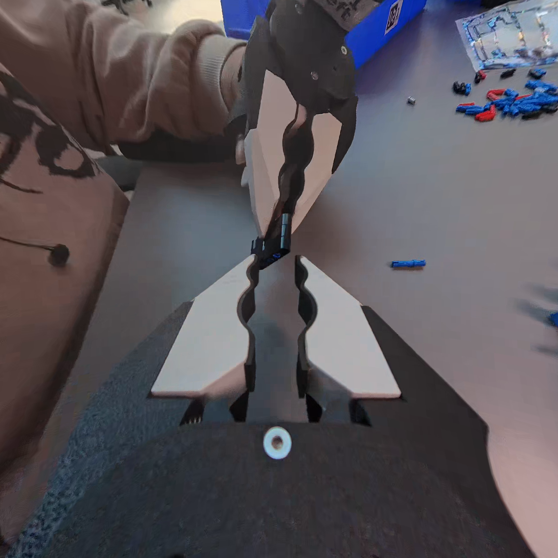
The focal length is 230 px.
### Okay, how far behind the point at [186, 541] does the point at [492, 166] sit (inches)? Reply in plain English.
From the camera, the point at [492, 166] is more distant than the point at [186, 541] by 7.3 inches.

### Okay, how far behind the point at [251, 368] does the point at [470, 41] sit (inches)? Reply in plain English.
From the camera, the point at [470, 41] is more distant than the point at [251, 368] by 10.0 inches.

### Okay, how far behind the point at [340, 258] does the point at [349, 190] sit (inches)? Reply in plain English.
From the camera, the point at [349, 190] is more distant than the point at [340, 258] by 1.4 inches.

### What's the distance to the point at [289, 256] from the camera position (inches)? Reply in plain English.
Along the camera's viewing axis, the point at [289, 256] is 8.2 inches out.

### dist the point at [186, 541] to the point at [340, 258] (inches)? Reply in plain English.
A string stretched from the point at [186, 541] to the point at [340, 258] would measure 7.4 inches.

### What's the spatial distance between the point at [470, 41] and the point at [251, 368] (inches)? Reply in plain English.
Straight-line distance, the point at [470, 41] to the point at [251, 368]: 20.5 inches.

